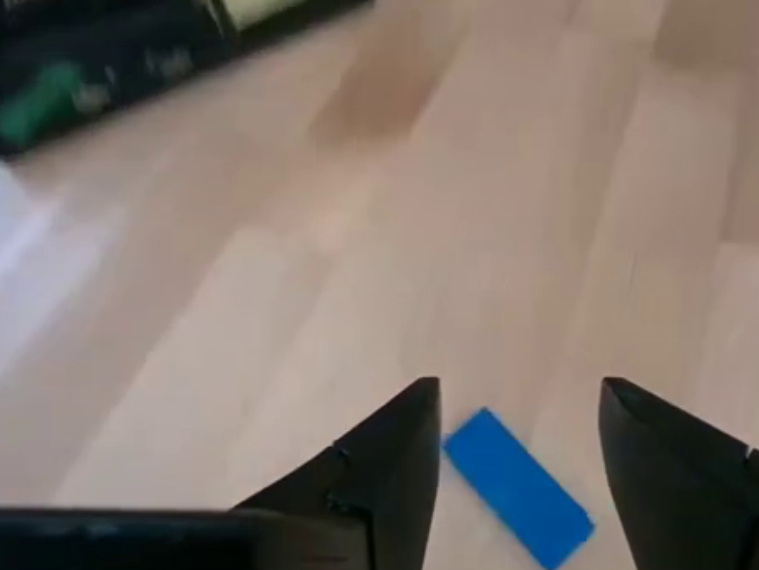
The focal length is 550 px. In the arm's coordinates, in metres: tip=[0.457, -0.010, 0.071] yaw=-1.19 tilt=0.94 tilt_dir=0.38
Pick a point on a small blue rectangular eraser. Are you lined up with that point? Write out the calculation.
Small blue rectangular eraser: pixel (518, 487)
Where the gripper would land, going straight down: (489, 499)
Error right in the image ≈ 0.009 m
Error up in the image ≈ 0.004 m
Image right, in the arm's axes = (cos(yaw), sin(yaw)) = (cos(-1.19), sin(-1.19)) = (0.372, -0.928)
Image up, in the arm's axes = (-sin(yaw), cos(yaw)) = (0.928, 0.372)
Move = error right × image right + error up × image up = 0.009 × (0.372, -0.928) + 0.004 × (0.928, 0.372) = (0.007, -0.007) m
Target = tip + move = (0.457, -0.010) + (0.007, -0.007) = (0.464, -0.017) m
Length of the move = √(0.007² + (-0.007)²) = 0.010 m
Lined up (within 0.02 m)? 0.010 < 0.02, so yes
